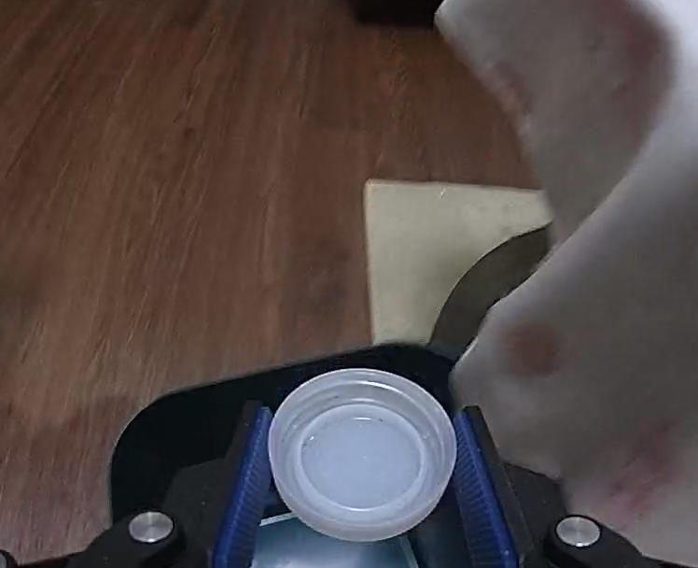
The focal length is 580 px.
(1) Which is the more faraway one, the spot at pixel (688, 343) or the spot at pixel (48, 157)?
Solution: the spot at pixel (48, 157)
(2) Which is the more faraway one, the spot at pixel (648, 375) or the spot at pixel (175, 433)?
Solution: the spot at pixel (175, 433)
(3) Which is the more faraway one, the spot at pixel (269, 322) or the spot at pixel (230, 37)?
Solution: the spot at pixel (230, 37)
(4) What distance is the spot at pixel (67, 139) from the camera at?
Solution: 84 cm
